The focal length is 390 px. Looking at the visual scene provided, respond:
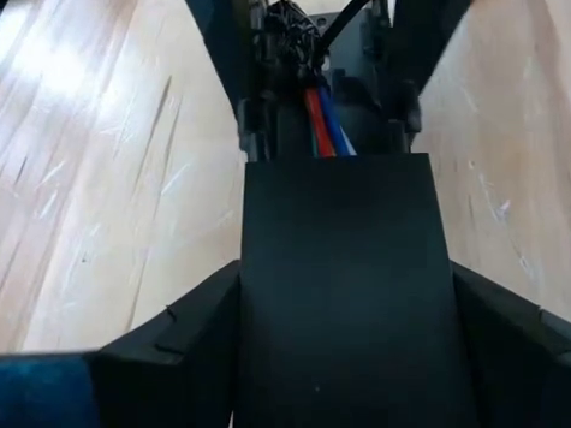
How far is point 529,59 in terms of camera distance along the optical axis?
0.163 metres

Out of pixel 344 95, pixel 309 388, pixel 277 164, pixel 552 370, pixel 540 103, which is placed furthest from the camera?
pixel 540 103

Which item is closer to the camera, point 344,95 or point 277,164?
point 277,164

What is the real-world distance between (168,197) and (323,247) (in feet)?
0.327

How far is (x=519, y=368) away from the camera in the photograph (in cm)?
6.4

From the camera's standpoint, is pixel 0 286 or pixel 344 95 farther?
pixel 0 286

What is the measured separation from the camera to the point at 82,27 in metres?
0.241

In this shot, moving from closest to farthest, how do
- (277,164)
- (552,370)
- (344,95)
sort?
(552,370) → (277,164) → (344,95)

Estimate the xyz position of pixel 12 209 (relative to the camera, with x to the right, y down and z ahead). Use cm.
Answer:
(-12.5, -0.2, 18.5)

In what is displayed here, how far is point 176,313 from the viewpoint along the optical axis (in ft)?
0.239

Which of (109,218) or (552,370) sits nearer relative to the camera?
(552,370)

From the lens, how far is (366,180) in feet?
0.320

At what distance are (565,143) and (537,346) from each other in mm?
118

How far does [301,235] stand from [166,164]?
0.352ft

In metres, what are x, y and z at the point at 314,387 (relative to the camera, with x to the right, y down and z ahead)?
(0.006, 0.035, 0.078)

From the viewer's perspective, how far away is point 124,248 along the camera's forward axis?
0.163 metres

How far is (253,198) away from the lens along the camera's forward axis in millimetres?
99

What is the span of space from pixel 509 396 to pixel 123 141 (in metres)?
0.184

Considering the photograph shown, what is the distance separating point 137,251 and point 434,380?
125 millimetres

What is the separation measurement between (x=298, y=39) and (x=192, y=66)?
9.5 centimetres

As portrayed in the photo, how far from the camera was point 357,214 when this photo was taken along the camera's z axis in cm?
9.4

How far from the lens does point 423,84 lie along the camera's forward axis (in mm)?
115

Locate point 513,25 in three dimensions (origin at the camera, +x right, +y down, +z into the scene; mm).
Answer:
(107, -88, 173)
